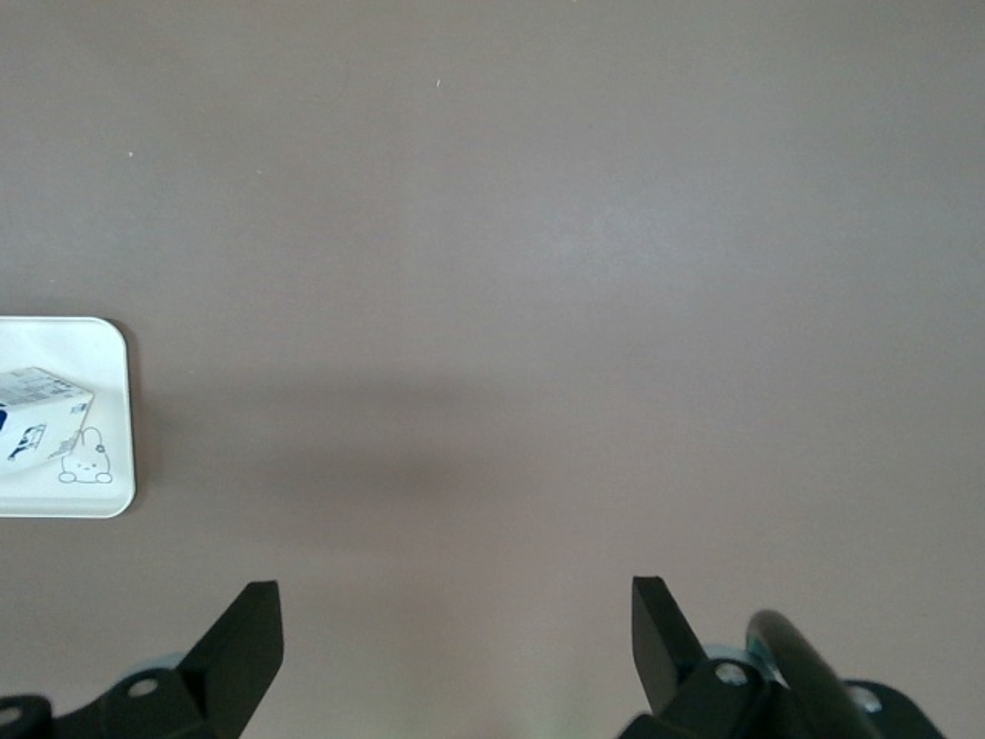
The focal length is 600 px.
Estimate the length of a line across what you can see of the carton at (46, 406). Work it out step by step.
Actual size ~ 9.5 cm
Endpoints: (46, 371), (46, 461)
Size in pixels = 461 - 371 = 90 px
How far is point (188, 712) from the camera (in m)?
0.097
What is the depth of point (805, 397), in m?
0.626
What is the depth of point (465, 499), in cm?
64.8
